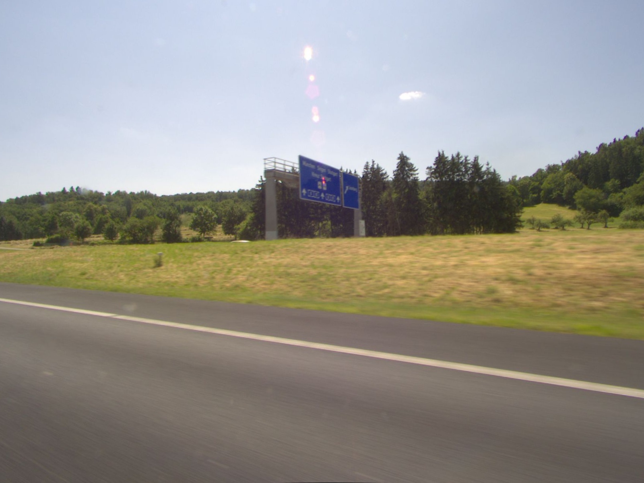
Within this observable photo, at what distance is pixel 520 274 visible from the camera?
12351 mm

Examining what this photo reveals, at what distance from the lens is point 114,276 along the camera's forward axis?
21.6 m

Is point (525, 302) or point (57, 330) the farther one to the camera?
point (525, 302)

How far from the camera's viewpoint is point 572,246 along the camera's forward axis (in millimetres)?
15143

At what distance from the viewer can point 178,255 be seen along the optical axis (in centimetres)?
2458

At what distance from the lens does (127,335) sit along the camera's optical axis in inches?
281

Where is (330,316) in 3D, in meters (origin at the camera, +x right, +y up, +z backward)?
(0.19, -1.66, -9.00)

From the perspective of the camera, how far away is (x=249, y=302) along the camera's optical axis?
39.2 ft

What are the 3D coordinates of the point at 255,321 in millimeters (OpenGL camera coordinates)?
(-1419, -1639, -8436)

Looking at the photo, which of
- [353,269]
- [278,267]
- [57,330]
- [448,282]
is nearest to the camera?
[57,330]

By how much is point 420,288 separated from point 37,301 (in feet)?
38.4

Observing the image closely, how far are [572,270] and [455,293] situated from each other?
3.68 meters

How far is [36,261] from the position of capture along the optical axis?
3064cm

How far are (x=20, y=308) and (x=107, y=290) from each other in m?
5.27

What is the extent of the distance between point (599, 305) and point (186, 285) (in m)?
15.2

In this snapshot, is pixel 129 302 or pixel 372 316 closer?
pixel 372 316

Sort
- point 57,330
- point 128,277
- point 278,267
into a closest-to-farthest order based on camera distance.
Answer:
point 57,330
point 278,267
point 128,277

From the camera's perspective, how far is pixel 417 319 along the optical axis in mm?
8608

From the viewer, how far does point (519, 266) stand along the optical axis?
13.0m

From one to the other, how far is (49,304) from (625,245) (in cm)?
1917

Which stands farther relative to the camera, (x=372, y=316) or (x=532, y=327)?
(x=372, y=316)

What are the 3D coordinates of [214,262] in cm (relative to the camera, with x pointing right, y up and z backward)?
(-575, -109, -2126)

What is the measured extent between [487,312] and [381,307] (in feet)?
8.78
